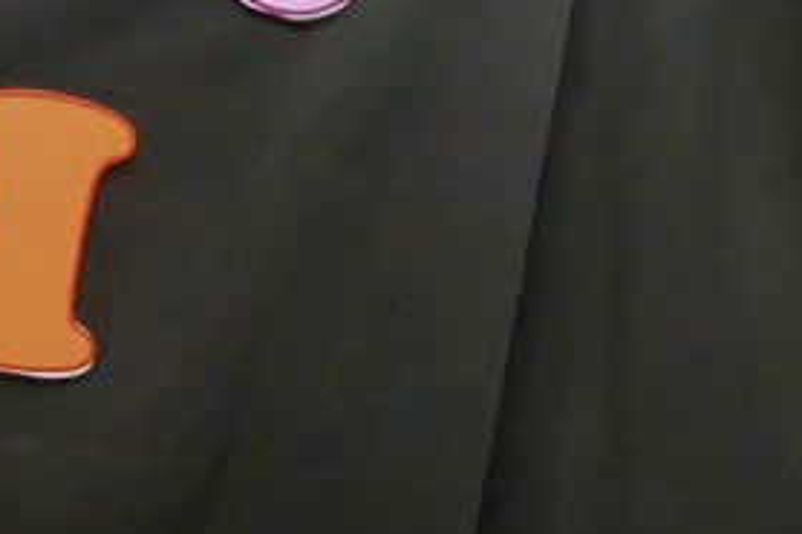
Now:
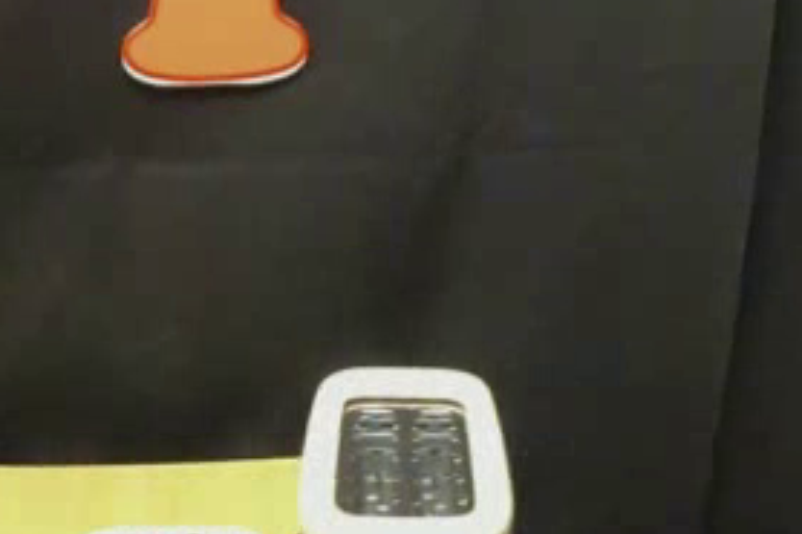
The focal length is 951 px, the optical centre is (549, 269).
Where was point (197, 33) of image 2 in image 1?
[2, 325]
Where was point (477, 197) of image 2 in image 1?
[227, 498]
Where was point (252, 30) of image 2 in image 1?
[49, 330]
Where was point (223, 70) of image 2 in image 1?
[21, 362]
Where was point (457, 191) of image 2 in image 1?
[209, 492]
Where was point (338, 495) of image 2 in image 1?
out of view
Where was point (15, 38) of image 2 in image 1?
out of view
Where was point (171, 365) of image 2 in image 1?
out of view
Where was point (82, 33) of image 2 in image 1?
out of view
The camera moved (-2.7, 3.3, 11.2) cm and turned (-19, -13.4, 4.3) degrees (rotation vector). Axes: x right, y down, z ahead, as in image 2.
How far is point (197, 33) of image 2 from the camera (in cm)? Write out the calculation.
Match in image 1: (2, 325)
Lens distortion: too large to triangulate
Depth by eye ~ 65.3 cm
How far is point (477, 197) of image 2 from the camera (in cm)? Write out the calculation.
Match in image 1: (227, 498)
Lens distortion: too large to triangulate
Depth by eye ~ 79.0 cm
